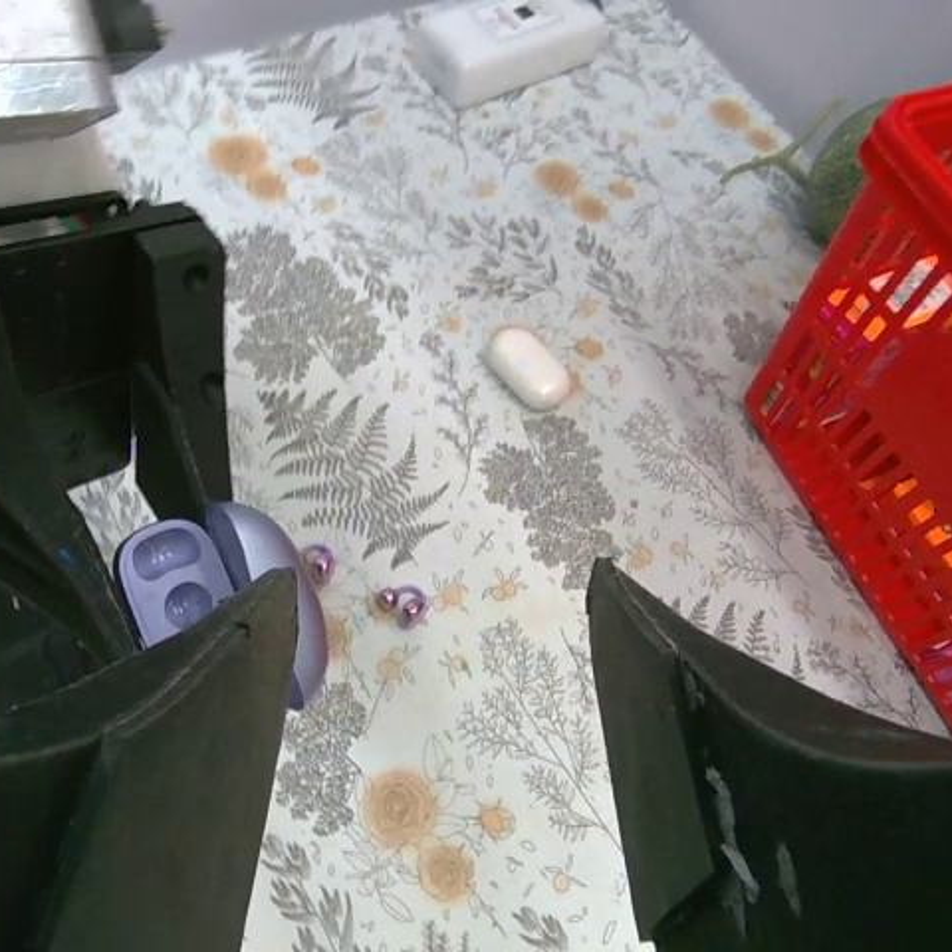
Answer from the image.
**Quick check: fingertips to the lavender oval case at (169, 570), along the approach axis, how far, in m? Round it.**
Estimated 0.04 metres.

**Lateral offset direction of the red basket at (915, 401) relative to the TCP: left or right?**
My answer: right.

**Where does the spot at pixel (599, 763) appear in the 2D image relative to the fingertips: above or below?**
The spot at pixel (599, 763) appears below the fingertips in the 2D image.

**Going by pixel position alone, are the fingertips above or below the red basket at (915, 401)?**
In the picture, the fingertips are below the red basket at (915, 401).

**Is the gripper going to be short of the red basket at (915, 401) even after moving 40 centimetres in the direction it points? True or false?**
false

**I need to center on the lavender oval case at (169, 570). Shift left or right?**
Left, that's it.

